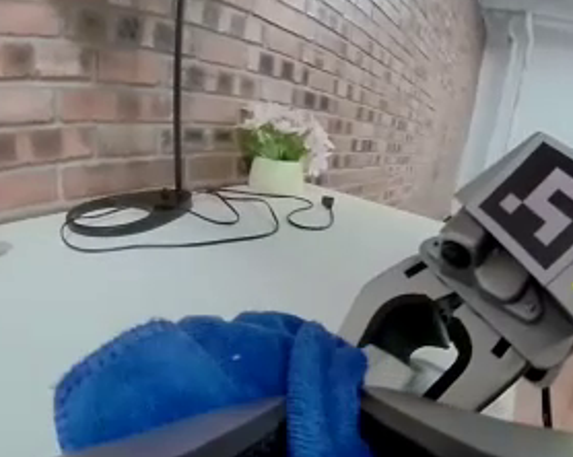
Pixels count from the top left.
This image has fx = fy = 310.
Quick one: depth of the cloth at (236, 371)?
Roughly 105 millimetres

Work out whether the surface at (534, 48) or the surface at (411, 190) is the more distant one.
The surface at (534, 48)

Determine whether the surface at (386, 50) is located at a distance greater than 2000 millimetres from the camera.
No

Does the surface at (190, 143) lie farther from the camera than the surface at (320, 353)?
Yes

